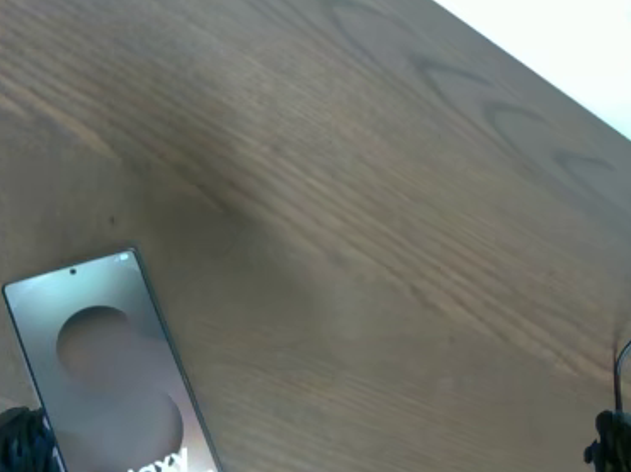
1. Say whether the phone is less than 40 cm from the pincer tips. True or false?
true
